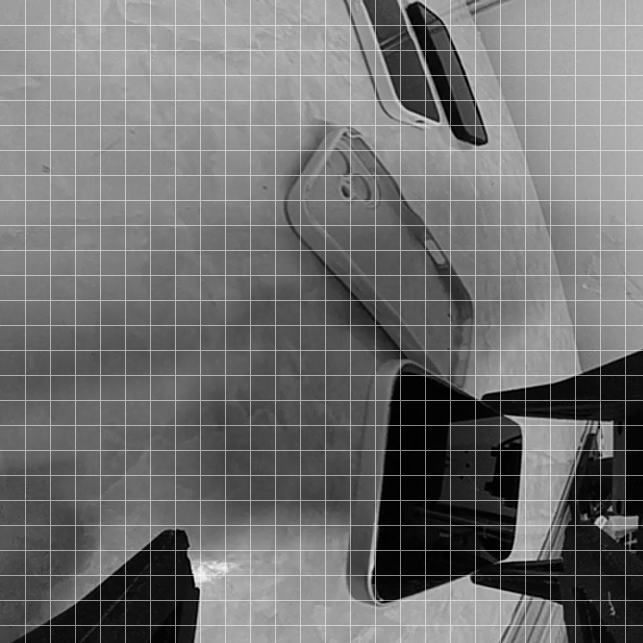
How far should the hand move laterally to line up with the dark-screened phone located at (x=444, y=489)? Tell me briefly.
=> Something like 0.9 inches to the right.
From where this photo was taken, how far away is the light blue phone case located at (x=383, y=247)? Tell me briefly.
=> It's roughly 9.5 inches from the lens.
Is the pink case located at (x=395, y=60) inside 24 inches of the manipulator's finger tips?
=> Yes
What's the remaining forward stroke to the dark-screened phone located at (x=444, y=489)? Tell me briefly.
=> 1.7 inches or so.
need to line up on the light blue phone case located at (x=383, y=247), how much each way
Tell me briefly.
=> Shift it 0.2 inches to the right and 0.6 inches up.
